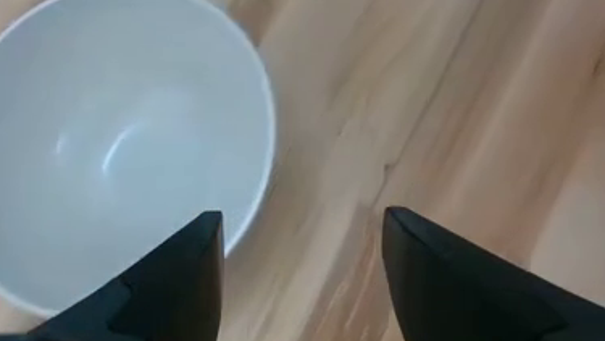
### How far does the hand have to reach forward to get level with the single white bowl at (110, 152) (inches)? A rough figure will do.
7

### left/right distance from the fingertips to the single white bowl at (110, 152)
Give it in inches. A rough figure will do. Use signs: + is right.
-3

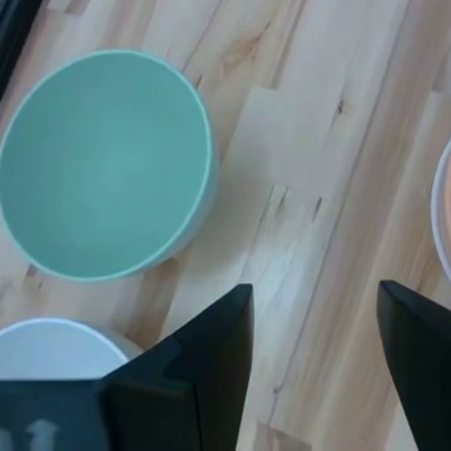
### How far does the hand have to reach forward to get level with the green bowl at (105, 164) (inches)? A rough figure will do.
9

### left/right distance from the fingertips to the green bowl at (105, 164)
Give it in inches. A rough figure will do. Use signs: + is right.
-6

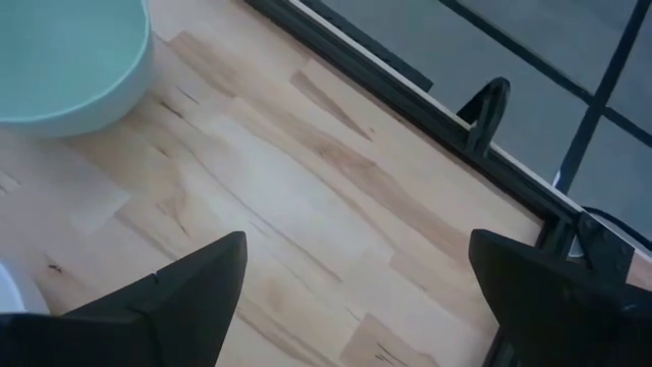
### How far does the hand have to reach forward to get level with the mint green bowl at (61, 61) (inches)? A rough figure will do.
9

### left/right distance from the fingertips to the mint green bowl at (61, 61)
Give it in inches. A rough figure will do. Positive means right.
-10

